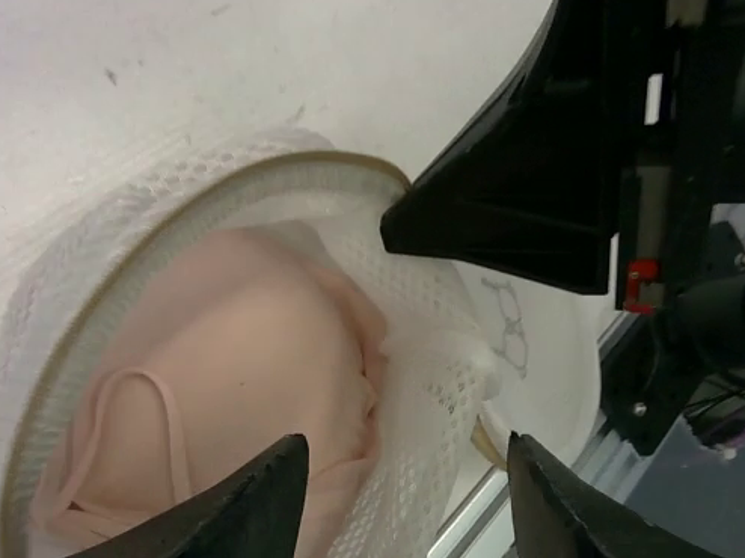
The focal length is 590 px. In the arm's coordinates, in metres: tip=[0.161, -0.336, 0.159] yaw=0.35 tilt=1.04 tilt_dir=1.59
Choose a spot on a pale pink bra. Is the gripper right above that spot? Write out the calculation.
Pale pink bra: pixel (246, 347)
Going straight down, the gripper lands at: (272, 428)
Gap right in the picture ≈ -0.021 m
Gap up in the picture ≈ 0.033 m
Picture right, in the arm's axes = (cos(yaw), sin(yaw)) = (cos(0.35), sin(0.35)) = (0.939, 0.343)
Picture up, in the arm's axes = (-sin(yaw), cos(yaw)) = (-0.343, 0.939)
Move = gap right * picture right + gap up * picture up = -0.021 * (0.939, 0.343) + 0.033 * (-0.343, 0.939) = (-0.031, 0.024) m
Target = tip + move = (0.161, -0.336) + (-0.031, 0.024) = (0.130, -0.312) m
Distance to move = sqrt((-0.031)^2 + 0.024^2) = 0.039 m
Lined up (within 0.02 m)? 0.039 >= 0.02, so no
